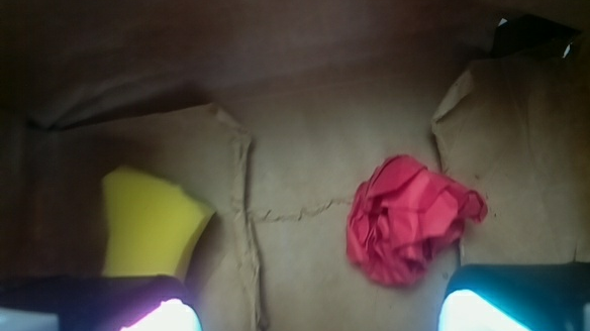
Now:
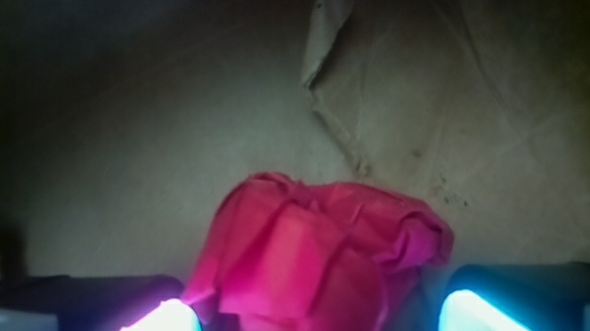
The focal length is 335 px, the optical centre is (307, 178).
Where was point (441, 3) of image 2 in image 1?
[518, 101]
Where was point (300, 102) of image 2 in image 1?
[422, 127]
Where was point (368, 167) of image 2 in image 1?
[450, 173]
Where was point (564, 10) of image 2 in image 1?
[584, 126]
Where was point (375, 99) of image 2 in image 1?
[464, 140]
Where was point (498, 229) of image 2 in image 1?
[510, 235]
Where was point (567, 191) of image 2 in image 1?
[557, 229]
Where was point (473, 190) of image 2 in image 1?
[502, 208]
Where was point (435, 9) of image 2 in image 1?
[514, 103]
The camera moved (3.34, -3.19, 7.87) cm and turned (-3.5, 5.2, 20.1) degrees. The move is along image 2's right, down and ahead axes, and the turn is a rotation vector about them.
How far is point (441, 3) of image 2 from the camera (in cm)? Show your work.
Same point in image 1: (518, 101)
Lens distortion: too large to triangulate
Estimated depth ≈ 10.1 cm
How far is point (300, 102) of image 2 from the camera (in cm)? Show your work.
Same point in image 1: (422, 127)
Lens distortion: small
With the camera's turn undone = (422, 127) rotated by (3.5, -5.2, -20.1) degrees = (363, 77)
Disparity in x = 363 − 300 = 63 px
Pixels from centre = 363 − 307 = 56 px
Depth = (focal length × move right − pixels from centre × move ahead) ÷ disparity = (335 × 3.34 − 56 × 7.87) ÷ 63 = (1118.9 − 440.72) ÷ 63 = 678.18 ÷ 63 = 10.8 cm
